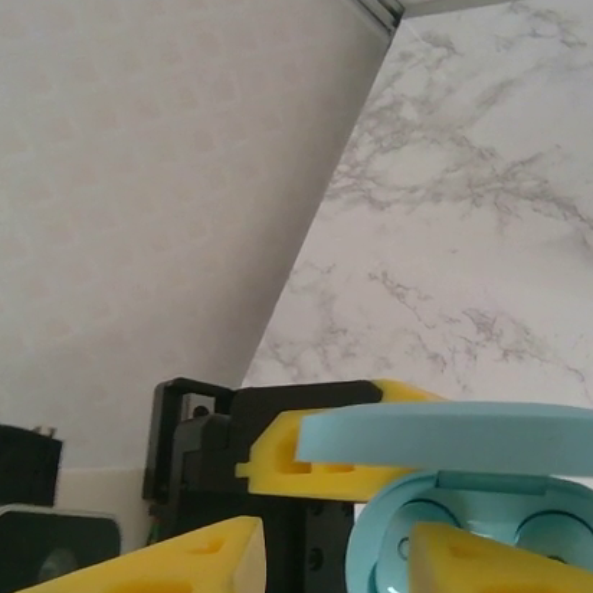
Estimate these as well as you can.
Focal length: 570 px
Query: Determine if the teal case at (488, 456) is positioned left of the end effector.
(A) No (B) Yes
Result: (A) No
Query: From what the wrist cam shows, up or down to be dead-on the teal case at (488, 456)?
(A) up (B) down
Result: (A) up
